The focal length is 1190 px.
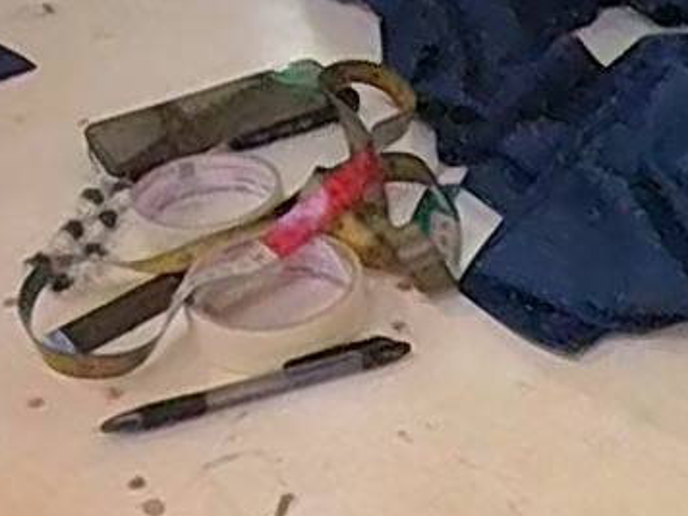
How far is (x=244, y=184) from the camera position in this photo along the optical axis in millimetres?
678

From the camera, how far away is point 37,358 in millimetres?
556

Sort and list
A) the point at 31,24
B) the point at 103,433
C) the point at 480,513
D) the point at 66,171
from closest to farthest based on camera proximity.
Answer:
the point at 480,513, the point at 103,433, the point at 66,171, the point at 31,24

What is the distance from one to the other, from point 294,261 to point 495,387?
13.3 centimetres

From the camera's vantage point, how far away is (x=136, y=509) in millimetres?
481

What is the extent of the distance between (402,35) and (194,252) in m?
0.287

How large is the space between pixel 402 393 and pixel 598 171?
0.519 feet

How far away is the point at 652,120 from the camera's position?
0.598 m

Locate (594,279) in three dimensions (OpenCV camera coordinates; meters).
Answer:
(0.117, 0.010, 0.563)

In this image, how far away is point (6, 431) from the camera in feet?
1.724

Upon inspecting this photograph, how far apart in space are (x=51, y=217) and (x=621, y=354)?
0.321 meters

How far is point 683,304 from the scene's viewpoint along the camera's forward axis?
1.798 feet

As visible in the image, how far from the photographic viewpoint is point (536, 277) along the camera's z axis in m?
0.577

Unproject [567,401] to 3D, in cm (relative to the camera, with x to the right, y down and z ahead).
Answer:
(9.5, 6.1, 51.5)

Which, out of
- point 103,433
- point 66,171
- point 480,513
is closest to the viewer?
point 480,513

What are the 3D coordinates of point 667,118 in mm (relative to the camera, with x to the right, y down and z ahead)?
(160, -69, 594)

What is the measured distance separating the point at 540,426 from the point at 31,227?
1.014 ft

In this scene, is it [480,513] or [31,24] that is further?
[31,24]

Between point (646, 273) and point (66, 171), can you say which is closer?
point (646, 273)

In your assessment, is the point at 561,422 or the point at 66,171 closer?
the point at 561,422

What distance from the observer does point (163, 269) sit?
0.606m

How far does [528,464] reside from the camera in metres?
0.485

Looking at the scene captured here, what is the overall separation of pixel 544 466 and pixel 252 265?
0.559 ft
